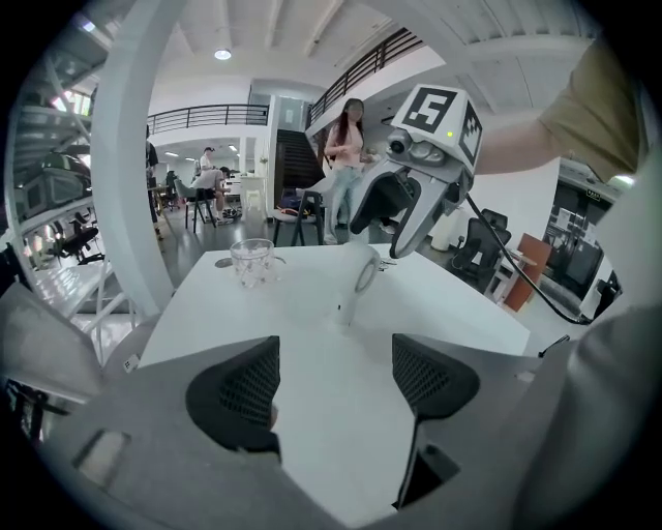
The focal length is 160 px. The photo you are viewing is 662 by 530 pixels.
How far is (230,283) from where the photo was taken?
0.314m

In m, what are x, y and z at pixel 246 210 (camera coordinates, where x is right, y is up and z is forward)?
(-1.500, 0.852, 2.428)

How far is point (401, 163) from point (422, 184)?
43mm

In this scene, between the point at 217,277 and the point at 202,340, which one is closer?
the point at 202,340

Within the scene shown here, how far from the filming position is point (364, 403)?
144mm

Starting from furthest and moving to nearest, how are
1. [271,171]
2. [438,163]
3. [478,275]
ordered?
1. [271,171]
2. [478,275]
3. [438,163]

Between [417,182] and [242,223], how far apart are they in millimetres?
2827

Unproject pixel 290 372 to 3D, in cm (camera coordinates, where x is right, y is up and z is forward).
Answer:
(-5.6, -14.5, 17.2)

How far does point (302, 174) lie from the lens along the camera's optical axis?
11.878 ft

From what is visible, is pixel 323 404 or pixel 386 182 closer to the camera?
pixel 323 404

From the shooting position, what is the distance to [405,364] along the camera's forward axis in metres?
0.075

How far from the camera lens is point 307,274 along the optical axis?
387mm

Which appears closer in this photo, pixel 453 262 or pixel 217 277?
pixel 217 277

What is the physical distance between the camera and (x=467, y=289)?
0.399m

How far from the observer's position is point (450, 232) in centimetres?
210.4

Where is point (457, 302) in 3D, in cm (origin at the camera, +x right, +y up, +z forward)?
(32.3, -11.2, 33.7)

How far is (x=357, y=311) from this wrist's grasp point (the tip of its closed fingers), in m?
0.190

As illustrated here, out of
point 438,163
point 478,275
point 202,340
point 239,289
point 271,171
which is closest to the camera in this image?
point 438,163

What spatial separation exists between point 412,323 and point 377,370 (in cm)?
12.7

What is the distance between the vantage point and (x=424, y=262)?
54.3 cm

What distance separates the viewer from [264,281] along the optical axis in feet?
0.993

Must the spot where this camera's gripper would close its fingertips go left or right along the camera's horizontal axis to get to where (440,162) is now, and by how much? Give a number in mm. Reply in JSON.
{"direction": "right", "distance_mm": 100}

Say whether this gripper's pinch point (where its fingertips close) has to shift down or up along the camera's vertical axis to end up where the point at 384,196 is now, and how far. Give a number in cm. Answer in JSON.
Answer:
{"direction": "up", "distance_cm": 14.2}

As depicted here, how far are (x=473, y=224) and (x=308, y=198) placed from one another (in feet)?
6.055

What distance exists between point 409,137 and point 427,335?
30.6cm

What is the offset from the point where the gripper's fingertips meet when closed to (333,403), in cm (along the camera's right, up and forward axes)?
(-0.8, -11.2, 3.3)

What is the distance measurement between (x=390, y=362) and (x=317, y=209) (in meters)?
1.039
